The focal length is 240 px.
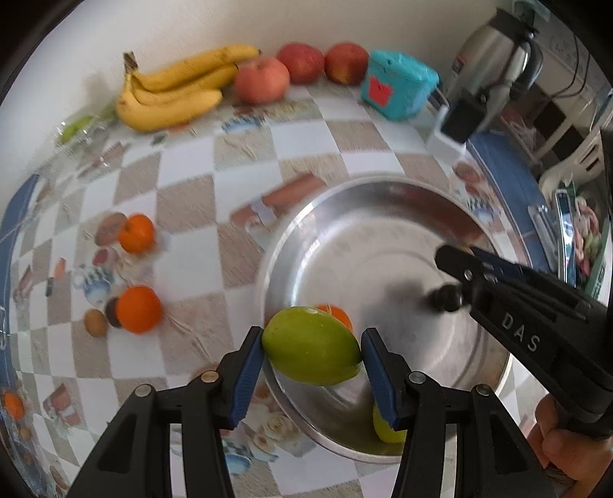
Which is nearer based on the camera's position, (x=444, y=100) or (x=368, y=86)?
(x=368, y=86)

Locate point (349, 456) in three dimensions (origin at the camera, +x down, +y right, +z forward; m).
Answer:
(0.122, 0.025, 0.118)

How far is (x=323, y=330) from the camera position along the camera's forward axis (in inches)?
4.04

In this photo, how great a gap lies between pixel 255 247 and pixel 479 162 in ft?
1.121

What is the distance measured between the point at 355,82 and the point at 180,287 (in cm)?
37.2

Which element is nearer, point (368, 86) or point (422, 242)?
point (422, 242)

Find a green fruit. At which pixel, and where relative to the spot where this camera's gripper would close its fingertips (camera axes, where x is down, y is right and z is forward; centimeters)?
(312,351), offset (0.1, 0.1, -3.2)

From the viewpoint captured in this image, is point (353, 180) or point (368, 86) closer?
point (353, 180)

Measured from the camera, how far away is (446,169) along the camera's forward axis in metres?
0.244

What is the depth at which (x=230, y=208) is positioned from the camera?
0.657 feet

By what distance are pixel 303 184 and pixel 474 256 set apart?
161mm

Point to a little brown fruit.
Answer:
[95,323]

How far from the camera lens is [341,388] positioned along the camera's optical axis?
161 millimetres

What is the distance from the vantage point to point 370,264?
0.638 feet

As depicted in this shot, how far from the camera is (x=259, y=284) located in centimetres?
15.0

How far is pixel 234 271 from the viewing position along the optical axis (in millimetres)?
184

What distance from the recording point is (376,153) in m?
0.235

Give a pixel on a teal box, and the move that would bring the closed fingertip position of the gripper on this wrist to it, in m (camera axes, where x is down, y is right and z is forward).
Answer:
(399, 86), offset (-0.260, 0.109, 0.079)

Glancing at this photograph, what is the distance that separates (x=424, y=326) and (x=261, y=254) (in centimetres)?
15.2

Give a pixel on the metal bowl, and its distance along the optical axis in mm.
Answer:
(364,180), 181 mm

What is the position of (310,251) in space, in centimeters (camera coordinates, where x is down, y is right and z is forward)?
(-1.5, 0.0, 18.5)
